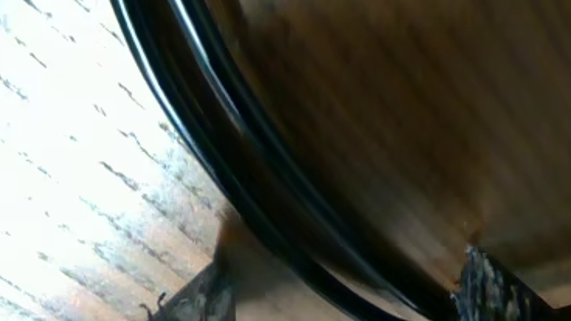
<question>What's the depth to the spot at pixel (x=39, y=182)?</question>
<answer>~8.9cm</answer>
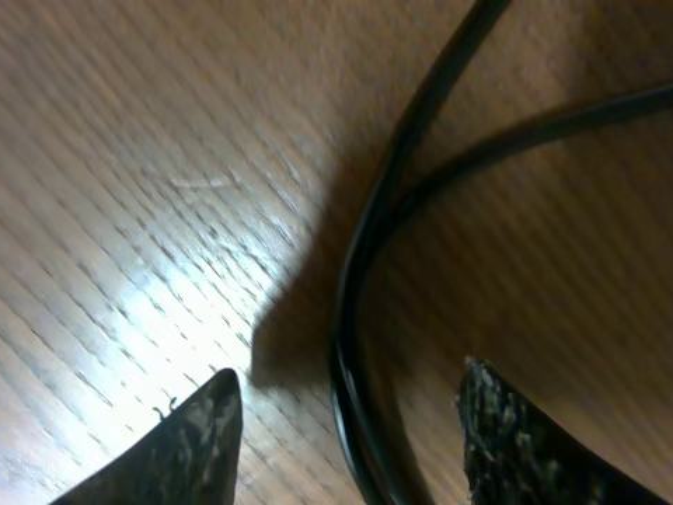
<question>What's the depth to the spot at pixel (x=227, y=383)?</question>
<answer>~9.7cm</answer>
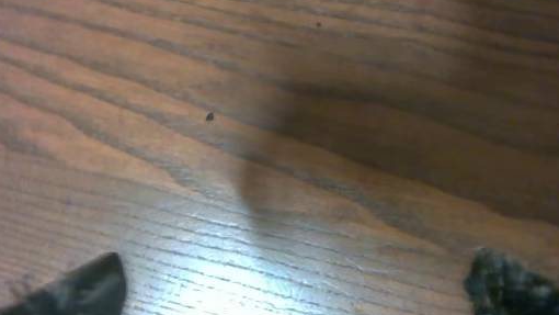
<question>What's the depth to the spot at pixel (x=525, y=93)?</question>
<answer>~13.5cm</answer>
